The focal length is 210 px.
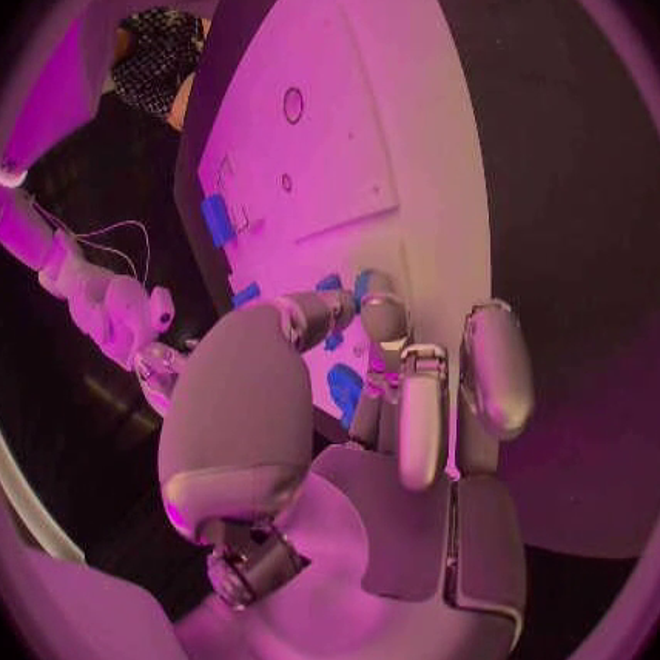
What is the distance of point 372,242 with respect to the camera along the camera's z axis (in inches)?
5.32

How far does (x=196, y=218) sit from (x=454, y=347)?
1.801ft

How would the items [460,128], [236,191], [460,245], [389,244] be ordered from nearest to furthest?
1. [460,128]
2. [460,245]
3. [389,244]
4. [236,191]

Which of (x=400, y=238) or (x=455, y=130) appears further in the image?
(x=400, y=238)

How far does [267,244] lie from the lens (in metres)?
0.227

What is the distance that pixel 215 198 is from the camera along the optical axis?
9.72 inches

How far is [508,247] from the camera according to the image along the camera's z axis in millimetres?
80

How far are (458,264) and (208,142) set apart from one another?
34.1 cm

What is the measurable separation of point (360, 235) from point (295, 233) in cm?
6.8

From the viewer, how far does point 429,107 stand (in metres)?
0.074

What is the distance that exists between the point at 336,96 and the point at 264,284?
0.696ft

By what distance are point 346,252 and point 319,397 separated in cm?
23.3

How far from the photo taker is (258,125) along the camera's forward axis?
150mm

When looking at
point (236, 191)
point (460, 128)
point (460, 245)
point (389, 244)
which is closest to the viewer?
point (460, 128)

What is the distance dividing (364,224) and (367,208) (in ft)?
0.042

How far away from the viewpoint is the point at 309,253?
0.183 meters

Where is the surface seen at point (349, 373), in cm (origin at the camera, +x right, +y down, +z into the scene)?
(2.1, 3.9, 22.9)

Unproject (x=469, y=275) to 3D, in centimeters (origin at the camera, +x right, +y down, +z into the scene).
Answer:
(7.8, -2.5, 10.1)

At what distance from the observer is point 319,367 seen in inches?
11.42

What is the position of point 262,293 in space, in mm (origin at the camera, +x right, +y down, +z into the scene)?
(-97, -42, 294)

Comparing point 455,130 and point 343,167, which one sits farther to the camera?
point 343,167

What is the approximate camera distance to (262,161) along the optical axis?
167 millimetres

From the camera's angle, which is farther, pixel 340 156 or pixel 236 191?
pixel 236 191
